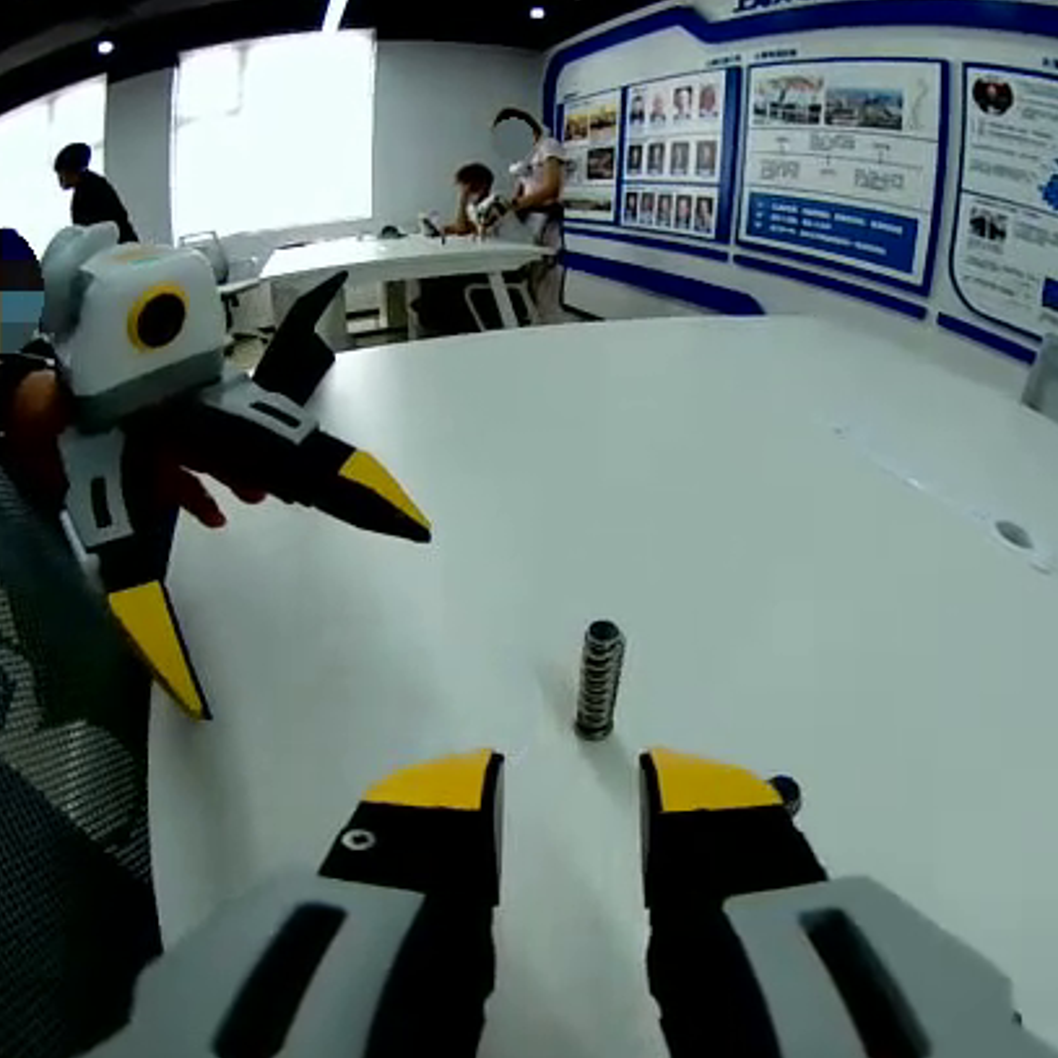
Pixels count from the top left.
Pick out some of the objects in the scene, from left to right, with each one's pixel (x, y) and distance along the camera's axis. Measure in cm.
- white table: [367, 261]; 175.8 cm
- blue white display board: [591, 131]; 351.5 cm
- metal spring: [604, 645]; 18.3 cm
- blue white display board: [677, 144]; 283.4 cm
- blue white display board: [843, 165]; 194.9 cm
- white plastic strip: [1012, 534]; 36.0 cm

